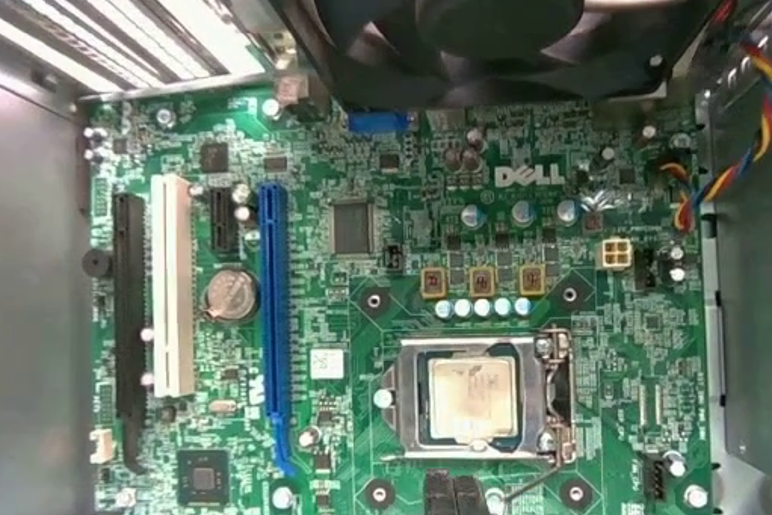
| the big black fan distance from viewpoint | 128 mm |
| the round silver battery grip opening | 22 mm |
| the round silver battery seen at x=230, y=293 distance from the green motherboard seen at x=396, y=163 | 83 mm |
